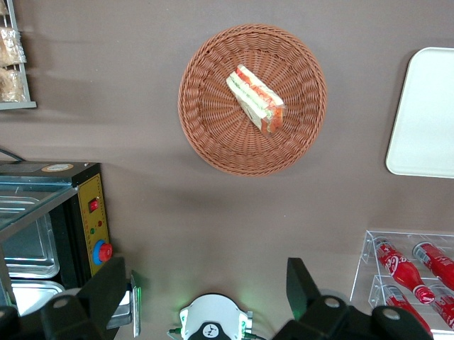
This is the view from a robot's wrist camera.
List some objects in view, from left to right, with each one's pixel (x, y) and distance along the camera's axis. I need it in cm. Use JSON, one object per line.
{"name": "metal baking tray", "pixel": [30, 253], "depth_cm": 61.9}
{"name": "metal baking tray", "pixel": [30, 296], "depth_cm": 62.2}
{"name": "black toaster oven", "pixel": [54, 223], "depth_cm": 55.6}
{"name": "round wicker basket", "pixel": [212, 120], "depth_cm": 60.3}
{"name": "packaged bread", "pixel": [262, 106], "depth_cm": 47.8}
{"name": "clear plastic bin", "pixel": [367, 294], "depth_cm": 73.2}
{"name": "red soda bottle", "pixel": [393, 296], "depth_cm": 59.6}
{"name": "red soda bottle", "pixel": [403, 271], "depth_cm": 56.9}
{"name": "white tray", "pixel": [422, 142], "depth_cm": 60.8}
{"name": "red soda bottle", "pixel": [433, 257], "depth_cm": 62.9}

